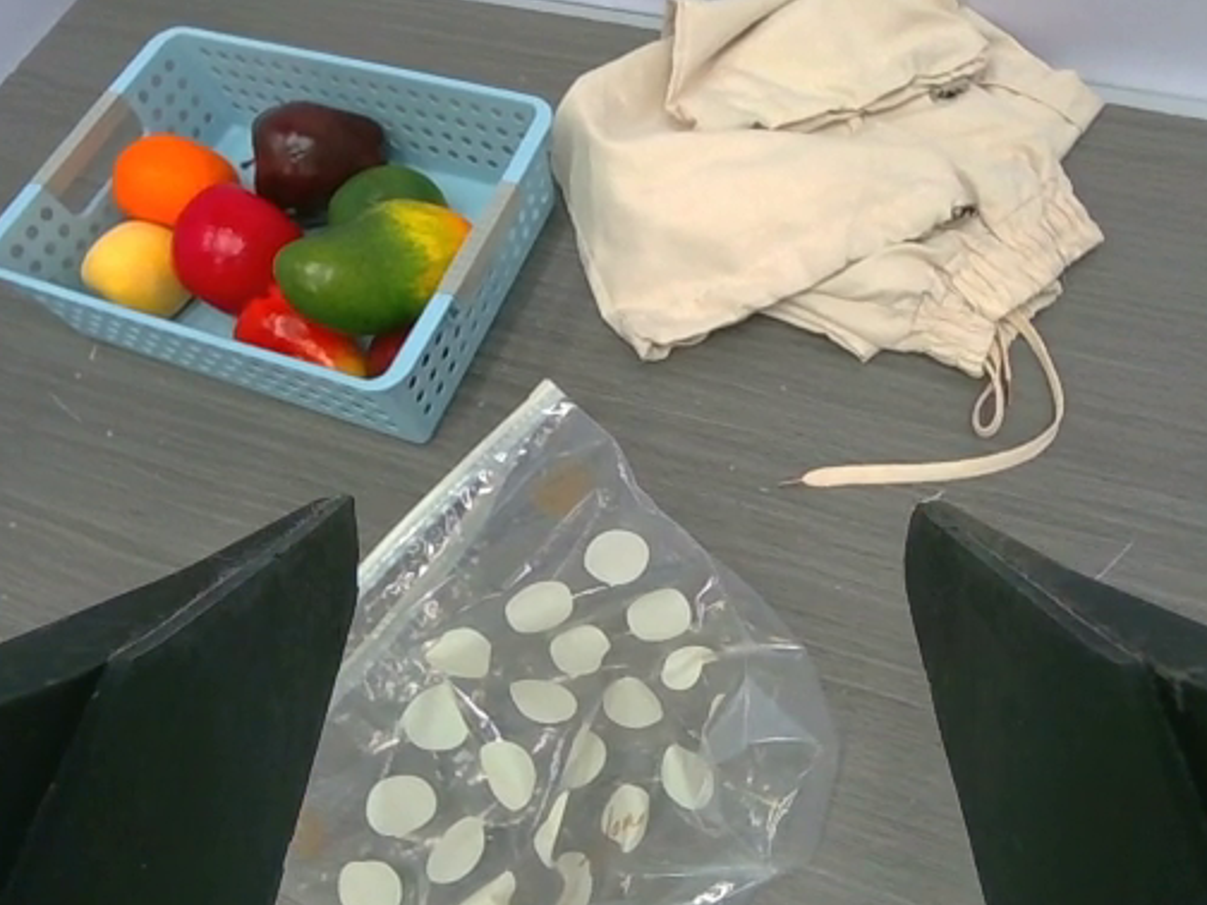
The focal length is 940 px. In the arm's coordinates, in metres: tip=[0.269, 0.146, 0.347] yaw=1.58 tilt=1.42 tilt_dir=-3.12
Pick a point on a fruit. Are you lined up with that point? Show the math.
Fruit: pixel (362, 276)
Where the gripper would land if lowered vertically: (716, 807)
Offset right in the image ≈ -0.169 m
Offset up in the image ≈ 0.249 m
Image right, in the arm's axes = (cos(yaw), sin(yaw)) = (cos(1.58), sin(1.58)) = (-0.009, 1.000)
Image up, in the arm's axes = (-sin(yaw), cos(yaw)) = (-1.000, -0.009)
Move = offset right × image right + offset up × image up = -0.169 × (-0.009, 1.000) + 0.249 × (-1.000, -0.009) = (-0.247, -0.171) m
Target = tip + move = (0.269, 0.146) + (-0.247, -0.171) = (0.022, -0.025) m
Distance to move = √((-0.247)² + (-0.171)²) = 0.300 m
Lined up (within 0.02 m)? 0.300 ≥ 0.02, so no
